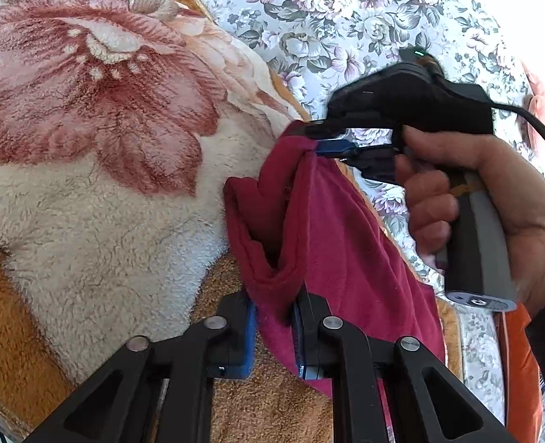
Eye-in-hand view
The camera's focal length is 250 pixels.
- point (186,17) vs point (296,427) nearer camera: point (296,427)
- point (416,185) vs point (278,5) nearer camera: point (416,185)
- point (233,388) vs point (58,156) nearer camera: point (58,156)
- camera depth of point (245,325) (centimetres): 8
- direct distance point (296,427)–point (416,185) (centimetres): 16
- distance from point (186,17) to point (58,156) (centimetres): 28
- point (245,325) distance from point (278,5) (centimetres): 47
